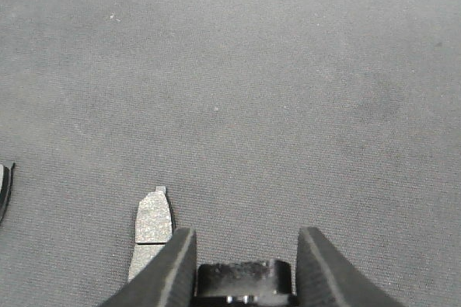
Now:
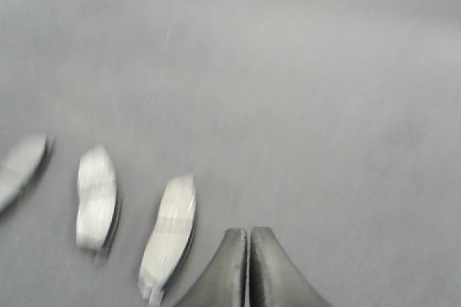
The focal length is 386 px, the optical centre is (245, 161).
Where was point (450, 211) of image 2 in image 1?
[424, 192]
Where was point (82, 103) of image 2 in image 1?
[32, 112]
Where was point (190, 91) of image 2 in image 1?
[147, 83]
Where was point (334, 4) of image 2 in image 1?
out of view
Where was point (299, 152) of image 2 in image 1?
[271, 144]
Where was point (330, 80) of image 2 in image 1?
[297, 51]
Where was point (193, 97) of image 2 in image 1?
[151, 90]
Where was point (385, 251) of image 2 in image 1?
[361, 244]
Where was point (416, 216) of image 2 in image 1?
[390, 203]
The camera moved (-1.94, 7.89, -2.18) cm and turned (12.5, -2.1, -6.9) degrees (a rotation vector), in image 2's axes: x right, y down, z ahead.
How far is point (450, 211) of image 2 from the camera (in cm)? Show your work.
In image 1: (424, 192)
Lens distortion: small
Without the rotation = (424, 192) rotated by (-12.5, 2.1, 6.9) degrees = (440, 305)
Disparity in y = 305 − 211 = 94 px
Pixels from centre = 305 − 161 = 144 px
Depth = (focal length × move down − pixels from centre × move ahead) ÷ disparity = (386 × 7.89 − 144 × (-2.18)) ÷ 94 = (3045.54 − (-313.92)) ÷ 94 = 3359.46 ÷ 94 = 35.7 cm
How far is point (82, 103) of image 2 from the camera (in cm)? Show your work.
In image 1: (32, 112)
Lens distortion: small
Without the rotation = (32, 112) rotated by (-12.5, 2.1, 6.9) degrees = (54, 173)
Disparity in y = 173 − 103 = 70 px
Pixels from centre = 173 − 161 = 12 px
Depth = (focal length × move down − pixels from centre × move ahead) ÷ disparity = (386 × 7.89 − 12 × (-2.18)) ÷ 70 = (3045.54 − (-26.16)) ÷ 70 = 3071.7 ÷ 70 = 43.9 cm
